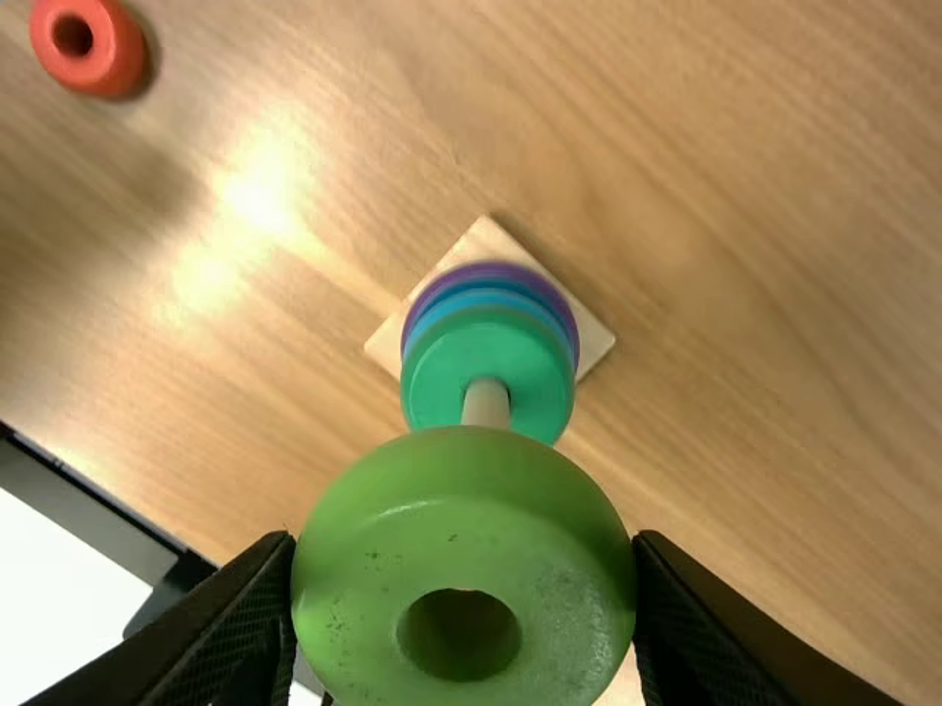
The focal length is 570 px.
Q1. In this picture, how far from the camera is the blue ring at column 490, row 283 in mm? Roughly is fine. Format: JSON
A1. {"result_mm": 216}

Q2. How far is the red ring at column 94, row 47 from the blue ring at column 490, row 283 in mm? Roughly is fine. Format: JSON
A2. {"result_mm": 195}

